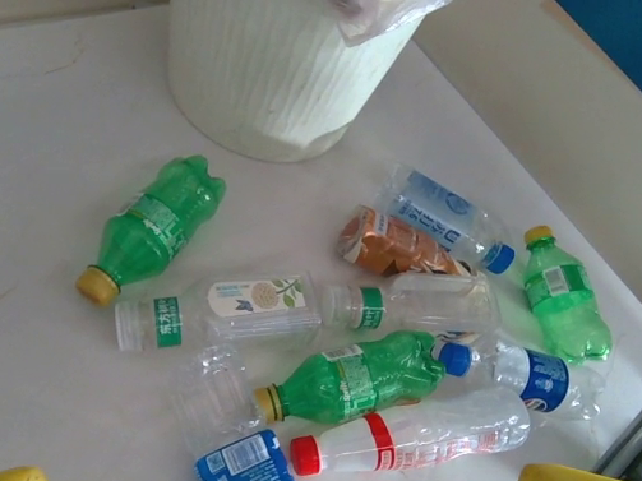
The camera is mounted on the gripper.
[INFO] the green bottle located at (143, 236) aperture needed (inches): 2
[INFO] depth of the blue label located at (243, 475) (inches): 13
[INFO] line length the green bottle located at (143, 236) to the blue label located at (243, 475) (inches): 8
